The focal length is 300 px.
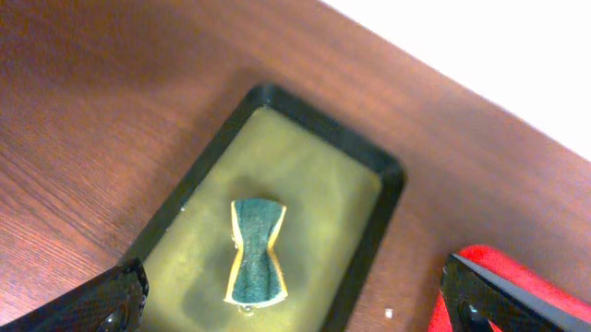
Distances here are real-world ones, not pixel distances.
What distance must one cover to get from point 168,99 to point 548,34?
0.437m

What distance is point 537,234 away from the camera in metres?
0.378

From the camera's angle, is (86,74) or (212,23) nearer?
(86,74)

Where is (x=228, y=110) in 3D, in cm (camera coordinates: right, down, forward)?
(-7.8, -6.6, 34.6)

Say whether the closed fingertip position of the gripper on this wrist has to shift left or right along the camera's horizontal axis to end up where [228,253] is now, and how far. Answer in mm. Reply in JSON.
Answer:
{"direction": "left", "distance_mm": 64}

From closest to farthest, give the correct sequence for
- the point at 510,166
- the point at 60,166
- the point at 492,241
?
the point at 60,166, the point at 492,241, the point at 510,166

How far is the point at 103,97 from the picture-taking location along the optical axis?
1.049 ft

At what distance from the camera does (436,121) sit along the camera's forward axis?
406mm

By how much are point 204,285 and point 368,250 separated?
15.9 centimetres

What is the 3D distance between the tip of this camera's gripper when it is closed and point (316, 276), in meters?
0.219

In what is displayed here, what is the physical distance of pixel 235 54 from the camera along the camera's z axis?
0.374 metres

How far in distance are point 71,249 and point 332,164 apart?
0.877ft

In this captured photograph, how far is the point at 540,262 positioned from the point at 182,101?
0.470 meters

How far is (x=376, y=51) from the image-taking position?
42.6 cm

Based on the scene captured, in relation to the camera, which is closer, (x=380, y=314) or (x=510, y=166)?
(x=380, y=314)

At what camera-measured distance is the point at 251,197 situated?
31.3 centimetres

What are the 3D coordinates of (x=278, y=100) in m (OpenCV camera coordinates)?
(-0.020, -0.076, 0.339)

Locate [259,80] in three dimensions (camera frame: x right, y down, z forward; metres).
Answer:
(-0.046, -0.106, 0.368)

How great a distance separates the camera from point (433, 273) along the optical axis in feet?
1.084

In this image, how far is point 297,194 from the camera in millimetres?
325

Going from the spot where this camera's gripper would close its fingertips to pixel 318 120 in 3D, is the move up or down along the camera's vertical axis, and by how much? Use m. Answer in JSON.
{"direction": "up", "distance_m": 0.086}

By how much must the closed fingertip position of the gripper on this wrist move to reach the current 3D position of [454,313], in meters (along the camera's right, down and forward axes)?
(0.048, 0.010, -0.007)

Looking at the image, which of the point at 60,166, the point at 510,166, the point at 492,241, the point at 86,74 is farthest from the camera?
the point at 510,166

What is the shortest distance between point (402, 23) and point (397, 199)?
10.06 inches

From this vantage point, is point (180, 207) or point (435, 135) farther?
point (435, 135)

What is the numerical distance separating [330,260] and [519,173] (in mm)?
299

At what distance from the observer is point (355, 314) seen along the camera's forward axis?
0.978 feet
